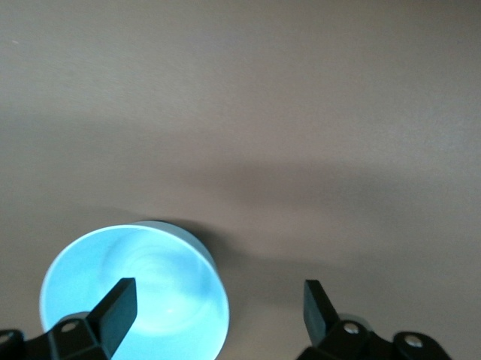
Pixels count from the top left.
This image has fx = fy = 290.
**Question:** How far sideways must you move the gripper to be aligned with the blue bowl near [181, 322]?
(A) right 3.6 cm (B) left 3.6 cm
**Answer:** (B) left 3.6 cm

**Question:** Along the approach direction, how far is the blue bowl past the fingertips?
(A) 3.0 cm (B) 0.9 cm (C) 1.6 cm (D) 5.7 cm
**Answer:** (D) 5.7 cm

**Question:** How much do I need to move up or down, in my own frame, to center the gripper on the blue bowl?
(A) up 5.8 cm (B) down 5.8 cm
**Answer:** (B) down 5.8 cm

